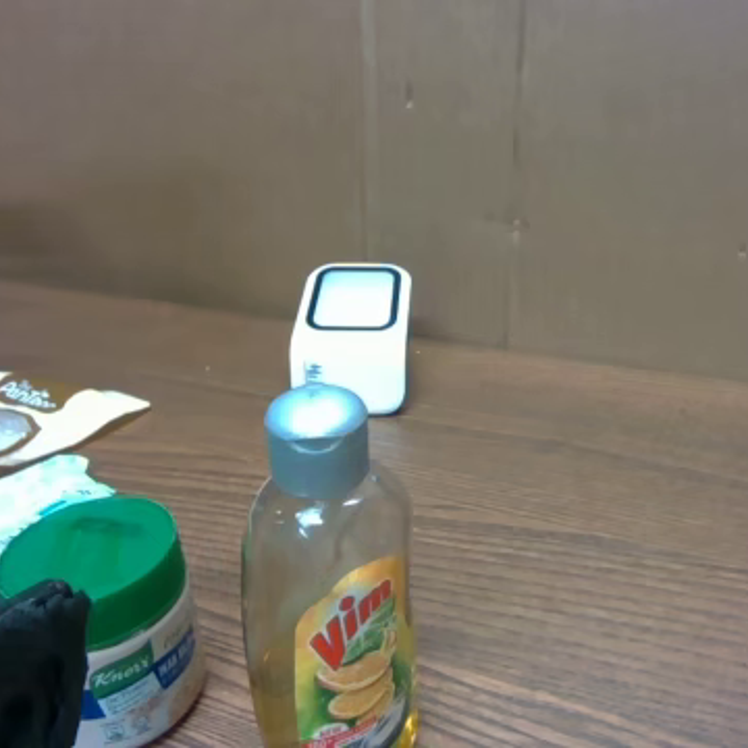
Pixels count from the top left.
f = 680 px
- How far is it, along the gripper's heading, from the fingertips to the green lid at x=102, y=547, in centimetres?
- 13.7 centimetres.
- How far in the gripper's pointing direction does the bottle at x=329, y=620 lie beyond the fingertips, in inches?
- 3.5 inches.
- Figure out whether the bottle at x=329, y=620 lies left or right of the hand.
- Left.
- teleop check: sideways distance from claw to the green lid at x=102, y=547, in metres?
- Left: 0.133 metres.
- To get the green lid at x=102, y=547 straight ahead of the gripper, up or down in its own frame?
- Down.
